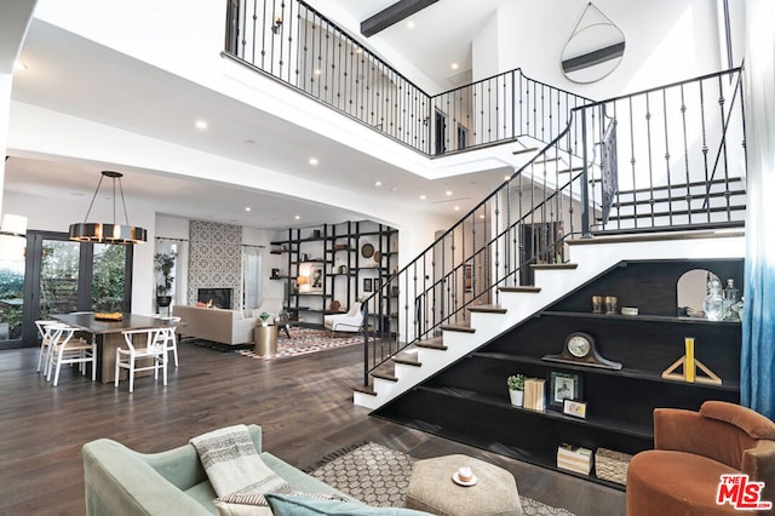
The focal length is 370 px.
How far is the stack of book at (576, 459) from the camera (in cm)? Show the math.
Edges: (556, 455), (592, 463)
Physical size ≈ 28.3 cm
Size in pixels = √((592 - 556)² + (463 - 455)²) = 37 px
Depth = focal length × physical size / size in pixels = 370 × 28.3 / 37 = 283.0 cm
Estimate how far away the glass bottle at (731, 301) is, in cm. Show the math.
Edges: (731, 278), (731, 320)
Physical size ≈ 27.4 cm
Size in pixels = 320 - 278 = 42 px
Depth = focal length × physical size / size in pixels = 370 × 27.4 / 42 = 241.4 cm
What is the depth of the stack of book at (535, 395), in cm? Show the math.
Edges: (534, 378), (534, 410)
Physical size ≈ 27.4 cm
Size in pixels = 410 - 378 = 32 px
Depth = focal length × physical size / size in pixels = 370 × 27.4 / 32 = 316.8 cm
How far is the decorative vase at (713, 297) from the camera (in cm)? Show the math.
Edges: (714, 274), (713, 320)
Physical size ≈ 30.7 cm
Size in pixels = √((714 - 713)² + (320 - 274)²) = 46 px
Depth = focal length × physical size / size in pixels = 370 × 30.7 / 46 = 246.9 cm
